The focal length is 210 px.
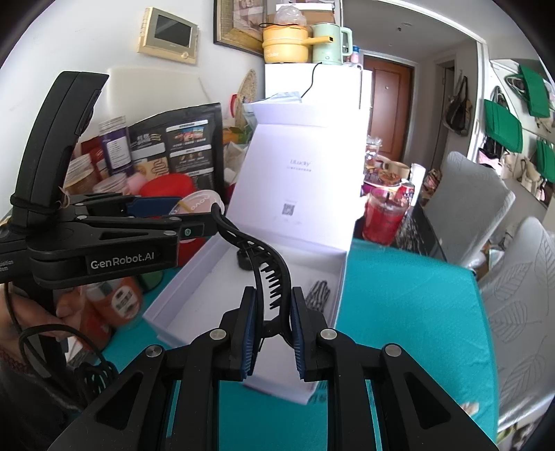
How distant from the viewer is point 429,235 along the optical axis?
45.7 cm

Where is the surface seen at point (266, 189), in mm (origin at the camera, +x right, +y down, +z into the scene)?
(-11, -83, 371)

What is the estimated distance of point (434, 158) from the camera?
7.074ft

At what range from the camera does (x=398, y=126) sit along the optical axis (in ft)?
9.537

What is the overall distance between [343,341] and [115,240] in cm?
10.4

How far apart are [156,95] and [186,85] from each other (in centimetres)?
13.1

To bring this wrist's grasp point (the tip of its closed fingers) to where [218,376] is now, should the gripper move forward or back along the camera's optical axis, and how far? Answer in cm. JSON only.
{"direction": "back", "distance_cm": 6.8}

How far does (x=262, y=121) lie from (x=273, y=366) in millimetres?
433

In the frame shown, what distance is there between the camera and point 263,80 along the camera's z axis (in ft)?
3.209

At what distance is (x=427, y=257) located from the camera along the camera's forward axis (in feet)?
1.164

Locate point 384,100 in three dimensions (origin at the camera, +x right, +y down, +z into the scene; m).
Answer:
(1.909, -2.322, 2.734)

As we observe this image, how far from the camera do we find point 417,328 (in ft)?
0.828

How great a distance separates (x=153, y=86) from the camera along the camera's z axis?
15.18 inches

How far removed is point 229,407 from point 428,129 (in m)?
3.462

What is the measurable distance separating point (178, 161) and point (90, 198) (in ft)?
0.960

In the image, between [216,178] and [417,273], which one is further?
[216,178]

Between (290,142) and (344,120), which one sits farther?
(290,142)

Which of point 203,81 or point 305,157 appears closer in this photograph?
point 305,157

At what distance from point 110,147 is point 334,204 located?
40.0 centimetres

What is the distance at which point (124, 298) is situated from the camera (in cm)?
24.0

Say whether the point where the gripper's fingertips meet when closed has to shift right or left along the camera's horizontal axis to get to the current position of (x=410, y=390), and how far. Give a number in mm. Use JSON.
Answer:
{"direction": "right", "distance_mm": 43}

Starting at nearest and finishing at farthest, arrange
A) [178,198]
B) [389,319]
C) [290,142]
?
[178,198] < [389,319] < [290,142]

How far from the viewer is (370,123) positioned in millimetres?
3076

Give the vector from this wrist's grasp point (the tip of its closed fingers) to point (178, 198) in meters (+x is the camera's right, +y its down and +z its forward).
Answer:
(-0.092, -0.073, 0.062)

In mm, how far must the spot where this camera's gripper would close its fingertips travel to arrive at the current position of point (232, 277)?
235

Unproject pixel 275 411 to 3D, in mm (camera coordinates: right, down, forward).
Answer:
(3, 200, 185)

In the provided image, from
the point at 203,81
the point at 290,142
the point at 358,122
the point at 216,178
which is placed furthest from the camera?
the point at 203,81
